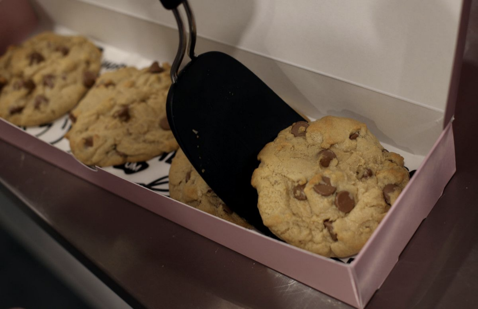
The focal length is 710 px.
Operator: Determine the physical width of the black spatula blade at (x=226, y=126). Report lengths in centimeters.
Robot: I'd put it at 8.6 centimeters.
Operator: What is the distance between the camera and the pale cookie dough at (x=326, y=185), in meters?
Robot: About 0.477 meters.
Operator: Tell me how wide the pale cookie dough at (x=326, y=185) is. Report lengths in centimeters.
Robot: Approximately 10.2 centimeters.
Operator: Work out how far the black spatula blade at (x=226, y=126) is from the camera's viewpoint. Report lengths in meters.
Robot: It's 0.517 meters away.
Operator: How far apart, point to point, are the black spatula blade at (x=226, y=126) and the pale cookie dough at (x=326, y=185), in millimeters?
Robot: About 89 millimeters.
